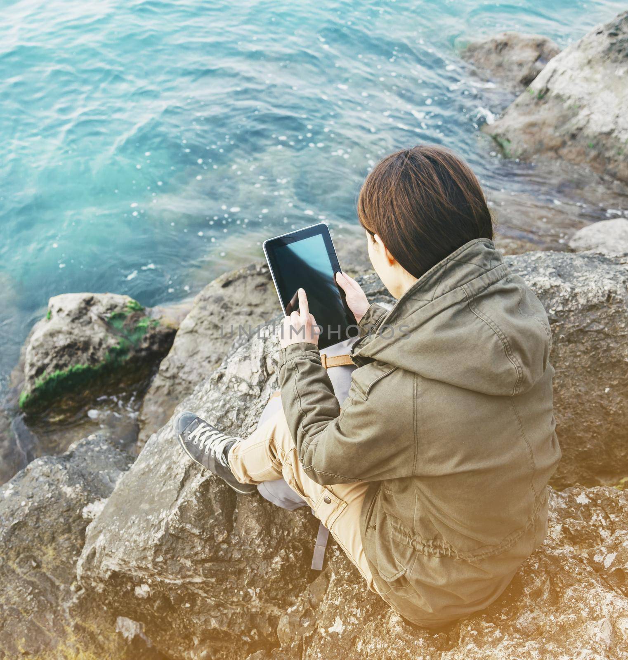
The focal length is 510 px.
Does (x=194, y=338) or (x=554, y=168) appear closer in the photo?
(x=194, y=338)

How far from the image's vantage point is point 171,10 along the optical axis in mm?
15312

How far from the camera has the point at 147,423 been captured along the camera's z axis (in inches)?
206

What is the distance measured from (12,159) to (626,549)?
434 inches

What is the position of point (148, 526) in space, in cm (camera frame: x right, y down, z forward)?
(-97, 116, 300)

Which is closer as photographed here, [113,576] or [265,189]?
[113,576]

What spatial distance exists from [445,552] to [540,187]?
8543 mm

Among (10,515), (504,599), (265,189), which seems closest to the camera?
(504,599)

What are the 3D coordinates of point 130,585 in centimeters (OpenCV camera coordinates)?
(-112, 156, 312)

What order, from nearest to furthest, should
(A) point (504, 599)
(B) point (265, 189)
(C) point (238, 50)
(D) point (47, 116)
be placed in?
1. (A) point (504, 599)
2. (B) point (265, 189)
3. (D) point (47, 116)
4. (C) point (238, 50)

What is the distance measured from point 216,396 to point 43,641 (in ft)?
5.95

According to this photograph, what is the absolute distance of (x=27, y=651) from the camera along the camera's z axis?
123 inches

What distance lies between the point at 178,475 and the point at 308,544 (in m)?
0.89

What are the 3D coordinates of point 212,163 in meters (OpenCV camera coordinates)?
(-1.91, -3.12, 9.59)

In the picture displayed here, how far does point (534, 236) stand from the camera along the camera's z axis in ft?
25.1

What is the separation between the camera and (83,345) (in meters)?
5.52

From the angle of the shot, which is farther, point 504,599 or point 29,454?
point 29,454

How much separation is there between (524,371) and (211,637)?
8.43 feet

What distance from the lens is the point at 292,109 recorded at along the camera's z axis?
1118 cm

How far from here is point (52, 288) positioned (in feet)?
24.3

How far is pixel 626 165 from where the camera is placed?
8758mm

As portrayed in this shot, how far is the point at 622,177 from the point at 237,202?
666cm

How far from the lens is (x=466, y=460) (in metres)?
1.69
